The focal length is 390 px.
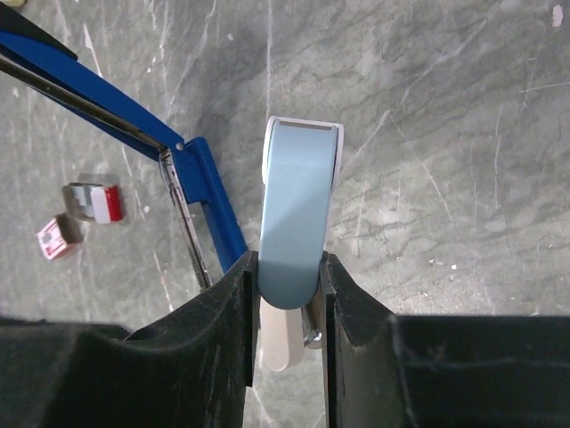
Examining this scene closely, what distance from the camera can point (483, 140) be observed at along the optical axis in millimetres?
182

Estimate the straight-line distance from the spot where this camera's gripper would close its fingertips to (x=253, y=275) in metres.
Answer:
0.031

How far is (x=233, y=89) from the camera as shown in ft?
0.886

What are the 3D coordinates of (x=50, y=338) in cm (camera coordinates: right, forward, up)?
(-2.0, 3.4, -1.1)

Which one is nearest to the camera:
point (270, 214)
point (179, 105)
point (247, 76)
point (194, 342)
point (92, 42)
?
point (194, 342)

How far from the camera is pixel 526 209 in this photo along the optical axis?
0.177 metres

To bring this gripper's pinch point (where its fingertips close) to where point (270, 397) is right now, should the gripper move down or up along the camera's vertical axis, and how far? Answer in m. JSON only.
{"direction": "down", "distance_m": 0.133}

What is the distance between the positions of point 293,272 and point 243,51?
7.07 inches

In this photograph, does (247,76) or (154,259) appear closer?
(247,76)

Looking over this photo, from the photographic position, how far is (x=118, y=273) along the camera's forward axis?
16.66 inches

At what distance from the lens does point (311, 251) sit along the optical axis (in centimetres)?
13.3

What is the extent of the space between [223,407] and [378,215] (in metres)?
0.166

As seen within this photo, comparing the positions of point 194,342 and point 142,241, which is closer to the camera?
point 194,342

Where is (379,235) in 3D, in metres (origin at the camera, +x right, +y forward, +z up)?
(0.057, 0.227, -0.013)

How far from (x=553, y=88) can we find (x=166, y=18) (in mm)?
263

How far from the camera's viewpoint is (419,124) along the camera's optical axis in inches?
7.83

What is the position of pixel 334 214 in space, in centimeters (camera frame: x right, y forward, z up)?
(3.1, 24.3, 0.0)

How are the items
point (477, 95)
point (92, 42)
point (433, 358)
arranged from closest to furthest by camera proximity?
point (433, 358), point (477, 95), point (92, 42)

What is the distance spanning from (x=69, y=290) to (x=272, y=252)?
0.469m

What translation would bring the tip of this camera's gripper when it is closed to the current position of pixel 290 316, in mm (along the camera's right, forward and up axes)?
(0, 88, -44)

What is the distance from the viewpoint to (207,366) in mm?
66

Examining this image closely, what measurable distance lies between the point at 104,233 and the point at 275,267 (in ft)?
1.124

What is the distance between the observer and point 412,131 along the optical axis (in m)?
0.202

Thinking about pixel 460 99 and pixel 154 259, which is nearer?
pixel 460 99

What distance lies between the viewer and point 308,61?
23.0cm

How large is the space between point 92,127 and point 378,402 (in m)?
0.413

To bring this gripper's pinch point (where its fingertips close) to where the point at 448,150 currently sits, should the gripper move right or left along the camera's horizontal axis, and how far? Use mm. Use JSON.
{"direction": "right", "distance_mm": 80}
